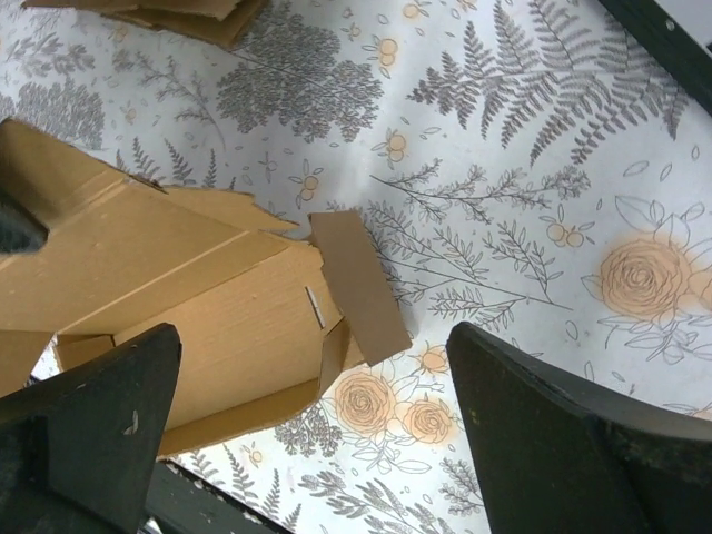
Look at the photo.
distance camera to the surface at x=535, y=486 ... 9.3 centimeters
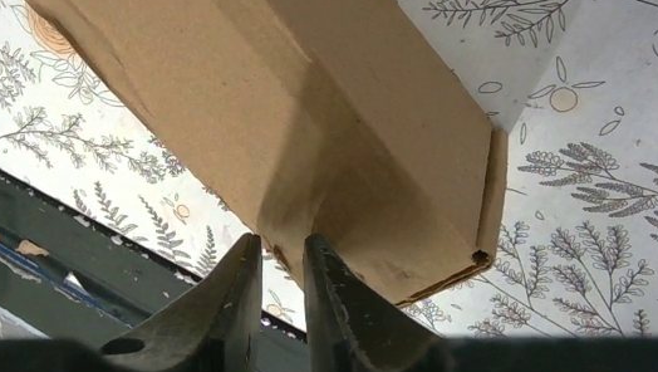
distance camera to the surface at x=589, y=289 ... 23.4 centimeters
